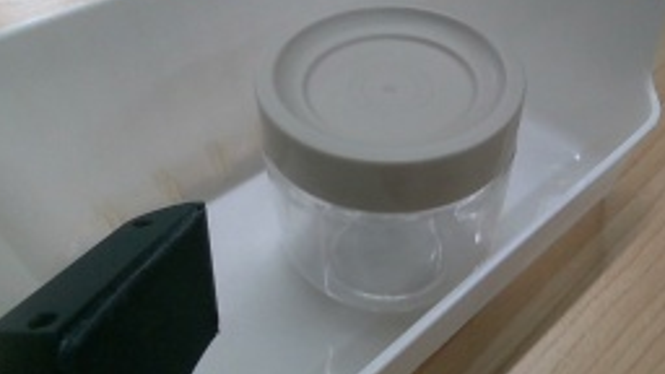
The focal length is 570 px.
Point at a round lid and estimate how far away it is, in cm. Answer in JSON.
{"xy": [390, 87], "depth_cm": 16.8}
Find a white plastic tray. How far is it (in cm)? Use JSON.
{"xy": [68, 123], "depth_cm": 19.5}
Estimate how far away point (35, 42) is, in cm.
17.6
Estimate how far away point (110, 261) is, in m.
0.07
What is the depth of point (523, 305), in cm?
22.0
